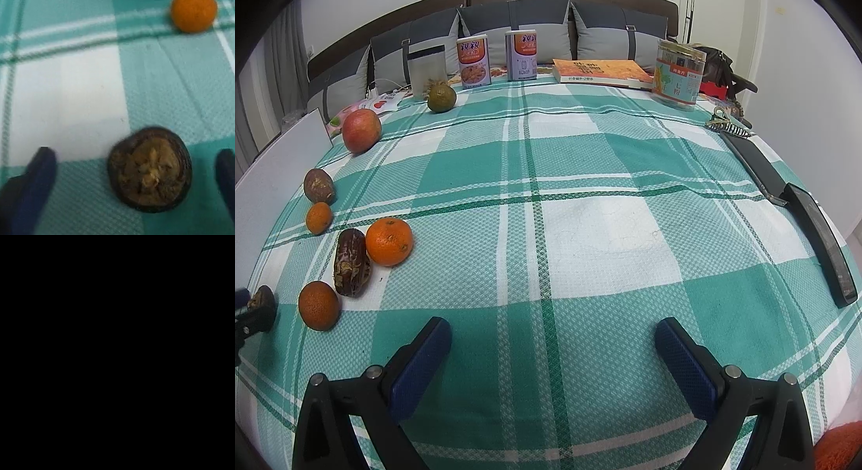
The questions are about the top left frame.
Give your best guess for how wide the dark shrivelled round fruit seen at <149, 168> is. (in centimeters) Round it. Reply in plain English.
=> The true width of the dark shrivelled round fruit seen at <149, 168> is 4 cm.
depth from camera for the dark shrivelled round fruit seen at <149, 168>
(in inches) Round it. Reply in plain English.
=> The distance between the lens and the dark shrivelled round fruit seen at <149, 168> is 4 in.
